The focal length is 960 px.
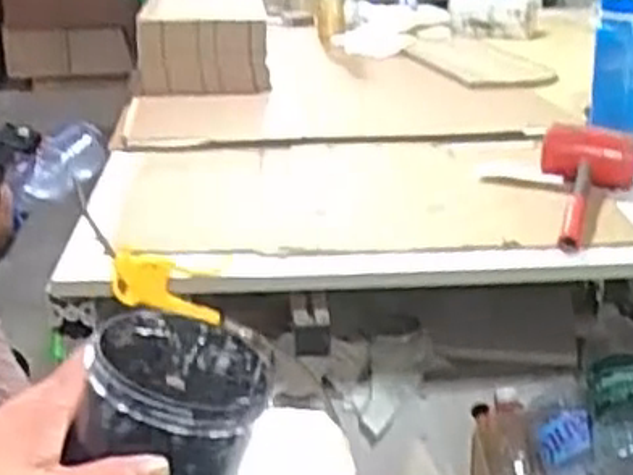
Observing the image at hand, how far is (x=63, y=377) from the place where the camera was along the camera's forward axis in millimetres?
436

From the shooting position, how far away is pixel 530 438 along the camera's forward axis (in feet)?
4.89

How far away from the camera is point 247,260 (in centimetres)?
112.3

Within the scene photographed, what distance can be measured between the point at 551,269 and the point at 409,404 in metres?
0.48

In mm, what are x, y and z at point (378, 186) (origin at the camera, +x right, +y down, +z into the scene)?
(104, -85, 1586)

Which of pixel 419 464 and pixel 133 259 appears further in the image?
pixel 419 464

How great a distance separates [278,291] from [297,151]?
0.54 meters

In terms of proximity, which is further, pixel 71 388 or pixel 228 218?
pixel 228 218

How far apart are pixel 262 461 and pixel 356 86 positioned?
2.04 m

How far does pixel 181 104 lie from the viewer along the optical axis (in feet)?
6.38

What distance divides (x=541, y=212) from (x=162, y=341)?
3.217ft

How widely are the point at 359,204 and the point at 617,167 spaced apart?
17.82 inches

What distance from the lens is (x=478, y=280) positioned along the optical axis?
1119 mm

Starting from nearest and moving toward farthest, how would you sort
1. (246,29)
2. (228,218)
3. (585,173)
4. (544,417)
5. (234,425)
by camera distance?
(234,425) → (585,173) → (544,417) → (228,218) → (246,29)

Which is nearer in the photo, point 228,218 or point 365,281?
point 365,281

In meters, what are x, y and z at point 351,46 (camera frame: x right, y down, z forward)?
(0.095, -0.520, 2.576)

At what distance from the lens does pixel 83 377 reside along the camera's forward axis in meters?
0.42

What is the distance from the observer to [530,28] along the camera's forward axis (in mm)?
2487

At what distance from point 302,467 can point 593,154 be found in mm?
936

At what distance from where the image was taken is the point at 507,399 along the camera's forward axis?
1.50 meters

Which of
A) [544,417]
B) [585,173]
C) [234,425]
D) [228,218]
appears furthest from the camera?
[228,218]

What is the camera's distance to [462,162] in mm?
1526

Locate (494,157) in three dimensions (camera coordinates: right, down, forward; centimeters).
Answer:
(28.4, -12.7, 151.0)
